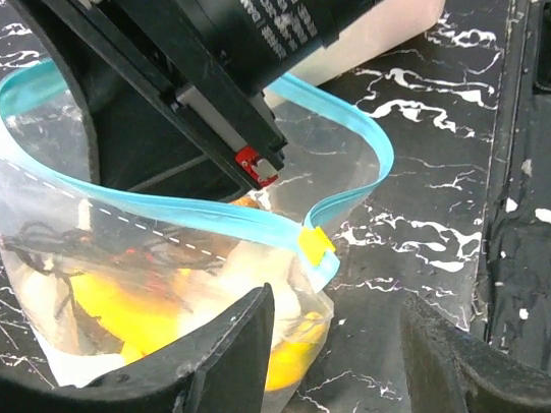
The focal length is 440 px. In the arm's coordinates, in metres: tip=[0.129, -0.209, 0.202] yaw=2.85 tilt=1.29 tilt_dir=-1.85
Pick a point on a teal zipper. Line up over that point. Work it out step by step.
Teal zipper: at (191, 214)
Spot straight below the gripper: (349, 380)
Gap right in the picture ≈ -0.055 m
Gap up in the picture ≈ 0.036 m
Picture right, in the arm's axes = (cos(yaw), sin(yaw)) = (cos(2.85), sin(2.85)) = (-0.958, 0.287)
Picture up, in the arm's axes = (-sin(yaw), cos(yaw)) = (-0.287, -0.958)
Move = gap right × picture right + gap up × picture up = -0.055 × (-0.958, 0.287) + 0.036 × (-0.287, -0.958) = (0.042, -0.050) m
Goal = tip + move = (0.129, -0.209) + (0.042, -0.050) = (0.171, -0.259) m
Length of the move = √(0.042² + (-0.050)²) = 0.065 m
Already lined up (within 0.02 m)? 0.065 ≥ 0.02, so no
